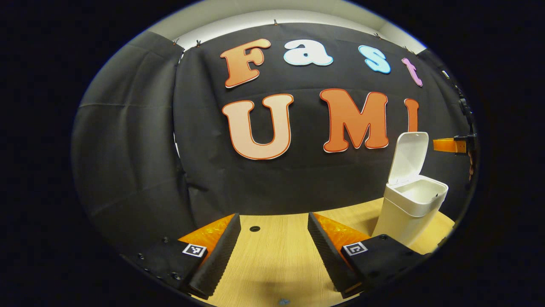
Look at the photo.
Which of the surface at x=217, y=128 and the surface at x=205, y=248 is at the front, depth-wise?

It looks like the surface at x=205, y=248 is nearer.

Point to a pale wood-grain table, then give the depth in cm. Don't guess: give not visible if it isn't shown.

x=276, y=255, 39.3 centimetres

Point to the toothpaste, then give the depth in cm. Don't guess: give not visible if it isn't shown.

not visible

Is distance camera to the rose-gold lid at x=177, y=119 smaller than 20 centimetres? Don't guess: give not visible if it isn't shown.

not visible

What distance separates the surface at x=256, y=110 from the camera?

Close to 56.1 centimetres.

